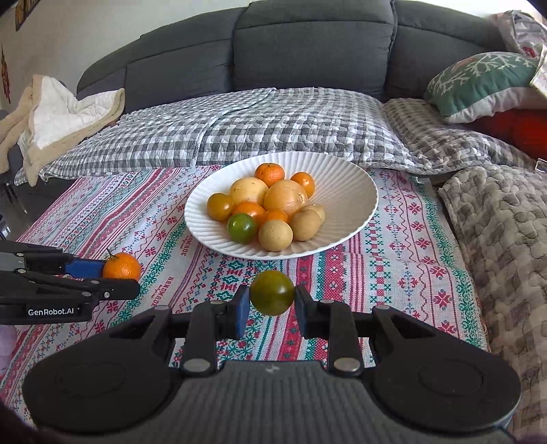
Input: Horizontally in the image, is the plate located at (348,193) on the left or the right of the green tomato located at (242,225)?
Output: Right.
Input: Suppose the fingers open to 1 cm. Is the tan round fruit located at (276,233) too wide to slip between them? Reply YES or NO.
Output: YES.
Input: Could you work out how the tan round fruit located at (276,233) must move to reach the plate located at (348,193), in terms of the camera's left/right, up/down and forward/back? (Unit: cm)
Output: 8.4 cm to the right, then 4.5 cm up, then 7.9 cm forward.
